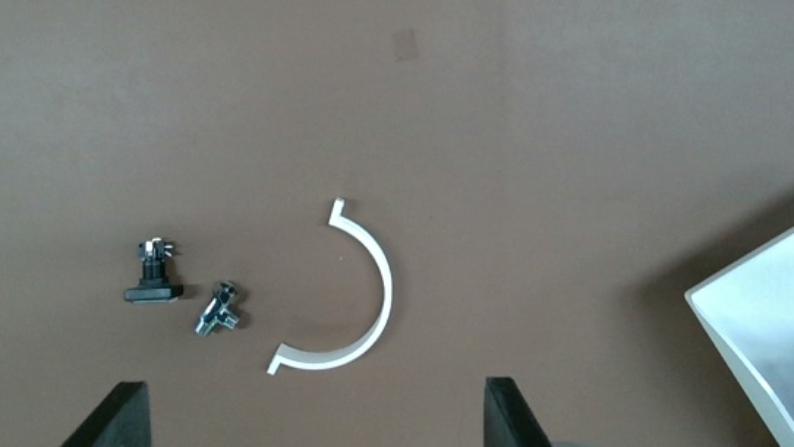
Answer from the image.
How far does the hand need to go straight ahead to be even with the white curved strip at pixel column 287, row 355 (cm)? Round it. Tell me briefly.
Answer:
Around 41 cm to go.
Lateral offset direction of the white curved strip at pixel column 287, row 355 relative to the TCP: left or right? Tell me briefly.
Answer:
Pretty sure it's left.
